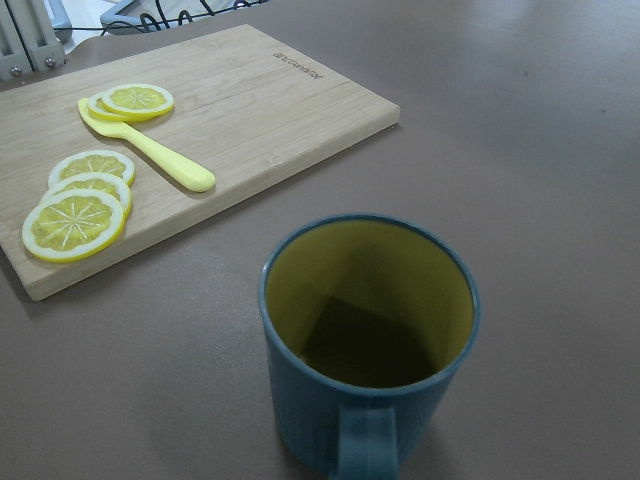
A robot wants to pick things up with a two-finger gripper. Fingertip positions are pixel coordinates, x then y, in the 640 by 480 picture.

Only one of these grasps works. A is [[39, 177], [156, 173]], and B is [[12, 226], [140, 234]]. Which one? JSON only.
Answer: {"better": "B", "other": "slips"}

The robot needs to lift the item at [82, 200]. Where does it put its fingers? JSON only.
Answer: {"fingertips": [[17, 217], [145, 218]]}

